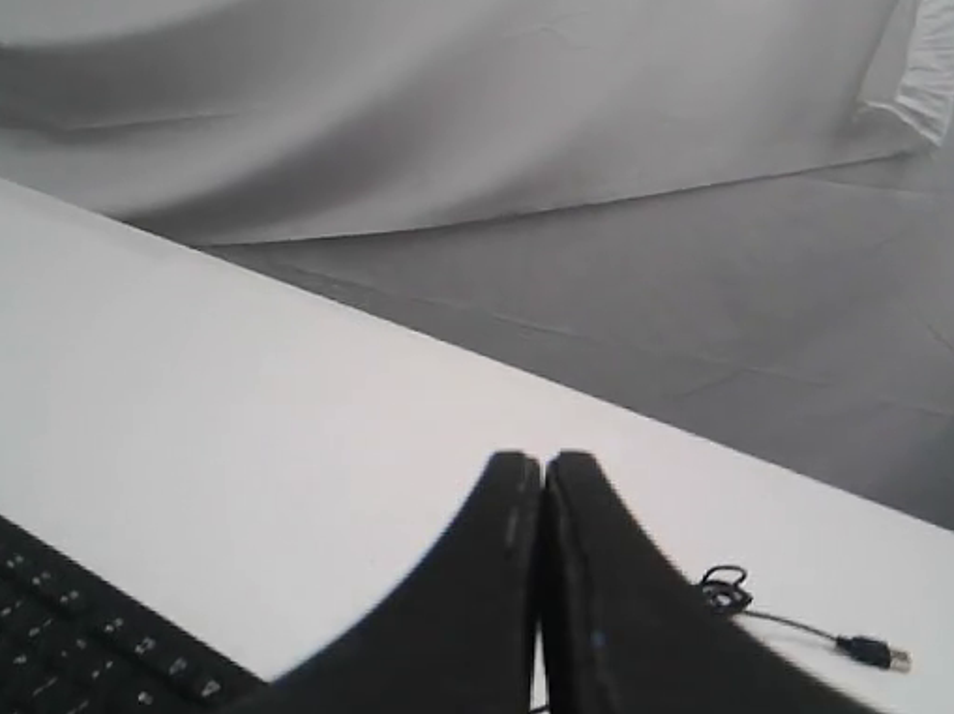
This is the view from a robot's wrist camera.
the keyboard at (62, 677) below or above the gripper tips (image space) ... below
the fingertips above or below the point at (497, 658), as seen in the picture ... above
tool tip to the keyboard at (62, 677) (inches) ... 13.2
